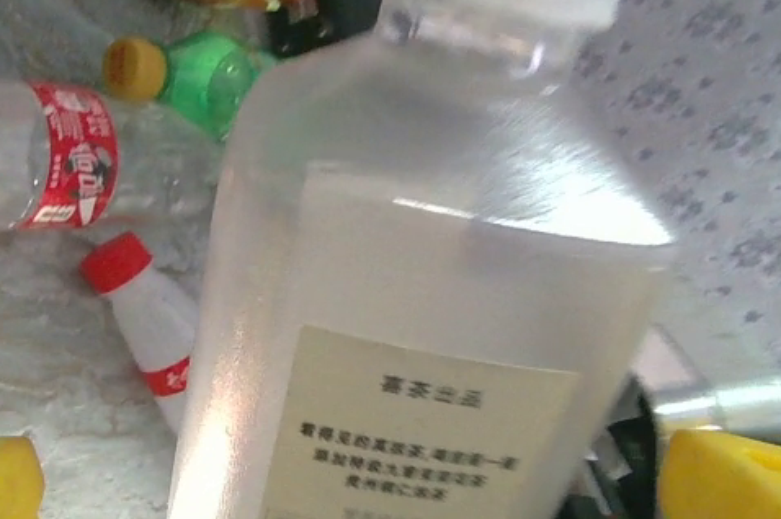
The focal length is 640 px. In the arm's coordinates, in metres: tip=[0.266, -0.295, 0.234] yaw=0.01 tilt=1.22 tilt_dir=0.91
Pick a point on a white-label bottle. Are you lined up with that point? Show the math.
White-label bottle: at (440, 260)
Spot straight below the gripper: (347, 470)
Offset right in the picture ≈ -0.024 m, ignoring height (the point only appears right of the landing spot because of the viewpoint)
Offset up in the picture ≈ 0.020 m
Picture right, in the arm's axes = (cos(yaw), sin(yaw)) = (cos(0.01), sin(0.01)) = (1.000, 0.010)
Picture up, in the arm's axes = (-sin(yaw), cos(yaw)) = (-0.010, 1.000)
Move = offset right * picture right + offset up * picture up = -0.024 * (1.000, 0.010) + 0.020 * (-0.010, 1.000) = (-0.024, 0.020) m
Goal = tip + move = (0.266, -0.295) + (-0.024, 0.020) = (0.242, -0.275) m
Length of the move = sqrt((-0.024)^2 + 0.020^2) = 0.031 m
Lined up (within 0.02 m)? 0.031 >= 0.02, so no
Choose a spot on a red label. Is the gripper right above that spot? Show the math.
Red label: at (85, 150)
Spot straight below the gripper: (347, 470)
Offset right in the picture ≈ 0.050 m, ignoring height (the point only appears left of the landing spot because of the viewpoint)
Offset up in the picture ≈ 0.120 m
Picture right, in the arm's axes = (cos(yaw), sin(yaw)) = (cos(0.01), sin(0.01)) = (1.000, 0.010)
Picture up, in the arm's axes = (-sin(yaw), cos(yaw)) = (-0.010, 1.000)
Move = offset right * picture right + offset up * picture up = 0.050 * (1.000, 0.010) + 0.120 * (-0.010, 1.000) = (0.049, 0.120) m
Goal = tip + move = (0.266, -0.295) + (0.049, 0.120) = (0.315, -0.175) m
Length of the move = sqrt(0.049^2 + 0.120^2) = 0.130 m
Lined up (within 0.02 m)? 0.130 >= 0.02, so no
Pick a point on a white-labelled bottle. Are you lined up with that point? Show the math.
White-labelled bottle: at (157, 317)
Spot straight below the gripper: (347, 470)
Offset right in the picture ≈ 0.131 m, ignoring height (the point only appears left of the landing spot because of the viewpoint)
Offset up in the picture ≈ 0.076 m
Picture right, in the arm's axes = (cos(yaw), sin(yaw)) = (cos(0.01), sin(0.01)) = (1.000, 0.010)
Picture up, in the arm's axes = (-sin(yaw), cos(yaw)) = (-0.010, 1.000)
Move = offset right * picture right + offset up * picture up = 0.131 * (1.000, 0.010) + 0.076 * (-0.010, 1.000) = (0.130, 0.077) m
Goal = tip + move = (0.266, -0.295) + (0.130, 0.077) = (0.396, -0.218) m
Length of the move = sqrt(0.130^2 + 0.077^2) = 0.151 m
Lined up (within 0.02 m)? 0.151 >= 0.02, so no
